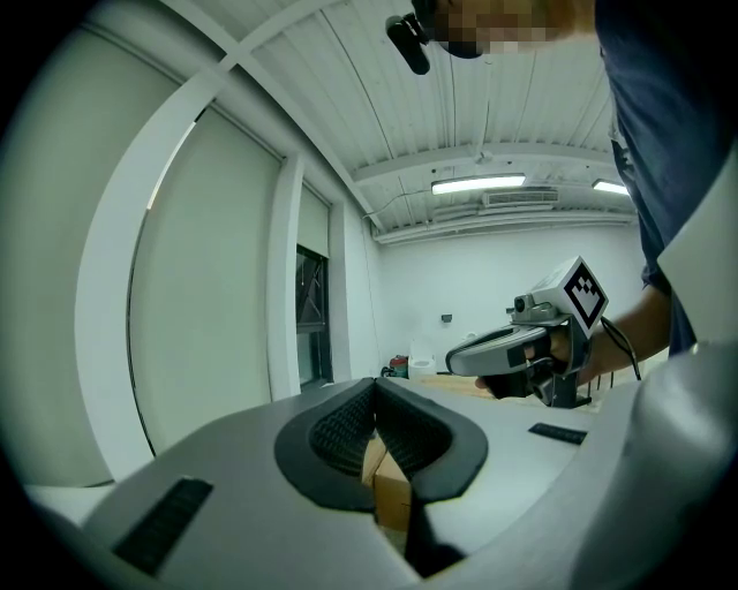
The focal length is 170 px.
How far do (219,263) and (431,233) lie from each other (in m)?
2.916

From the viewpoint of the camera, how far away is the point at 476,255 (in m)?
2.802

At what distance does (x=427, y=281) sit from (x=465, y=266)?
737 millimetres

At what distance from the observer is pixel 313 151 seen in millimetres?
1364

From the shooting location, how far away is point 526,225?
97.39 inches

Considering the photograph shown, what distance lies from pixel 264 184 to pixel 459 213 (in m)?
2.724

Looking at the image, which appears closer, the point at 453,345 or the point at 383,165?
the point at 383,165

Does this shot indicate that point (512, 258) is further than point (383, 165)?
Yes

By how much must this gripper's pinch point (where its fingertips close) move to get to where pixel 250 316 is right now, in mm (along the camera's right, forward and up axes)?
(-758, 858, -85)

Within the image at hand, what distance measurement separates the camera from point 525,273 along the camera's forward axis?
249.4 cm

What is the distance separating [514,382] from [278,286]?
3.974 feet

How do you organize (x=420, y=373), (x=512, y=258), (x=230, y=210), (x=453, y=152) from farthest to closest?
(x=512, y=258), (x=420, y=373), (x=453, y=152), (x=230, y=210)

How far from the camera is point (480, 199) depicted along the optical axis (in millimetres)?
2391

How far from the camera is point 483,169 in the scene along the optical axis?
1.723 metres

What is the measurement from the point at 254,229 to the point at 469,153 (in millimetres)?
2154

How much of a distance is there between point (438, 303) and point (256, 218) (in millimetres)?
2824

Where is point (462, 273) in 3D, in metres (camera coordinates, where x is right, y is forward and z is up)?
(1.633, 2.849, 0.366)

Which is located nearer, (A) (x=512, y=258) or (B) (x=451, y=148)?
(B) (x=451, y=148)

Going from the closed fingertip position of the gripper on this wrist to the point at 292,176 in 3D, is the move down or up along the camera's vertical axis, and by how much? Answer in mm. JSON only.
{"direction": "up", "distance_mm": 999}

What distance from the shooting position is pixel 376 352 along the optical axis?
8.430 ft

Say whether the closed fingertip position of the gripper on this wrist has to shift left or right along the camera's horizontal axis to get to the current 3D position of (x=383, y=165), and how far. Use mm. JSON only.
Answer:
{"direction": "right", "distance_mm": 144}

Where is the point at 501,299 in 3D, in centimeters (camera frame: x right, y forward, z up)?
(225.5, 259.8, -8.0)

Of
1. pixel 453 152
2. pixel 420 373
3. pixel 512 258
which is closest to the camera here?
pixel 453 152

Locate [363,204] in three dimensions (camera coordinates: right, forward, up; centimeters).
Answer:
(-8.9, 227.6, 125.9)

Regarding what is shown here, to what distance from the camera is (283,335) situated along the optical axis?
3.364ft

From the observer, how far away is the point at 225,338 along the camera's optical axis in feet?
2.583

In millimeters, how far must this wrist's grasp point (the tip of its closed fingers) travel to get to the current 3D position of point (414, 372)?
2517
